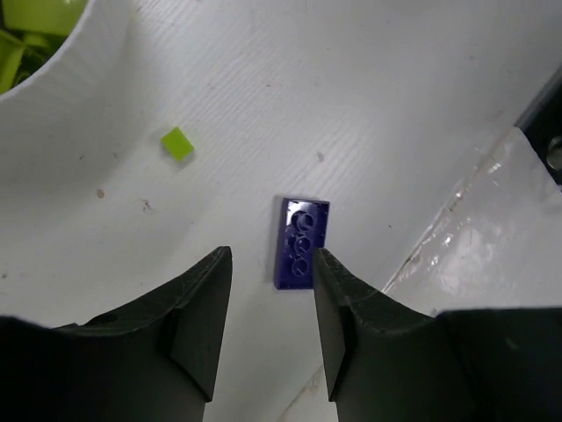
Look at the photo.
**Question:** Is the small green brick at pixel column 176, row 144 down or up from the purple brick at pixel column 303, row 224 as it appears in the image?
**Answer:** up

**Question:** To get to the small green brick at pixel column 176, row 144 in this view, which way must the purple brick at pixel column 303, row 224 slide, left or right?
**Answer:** left

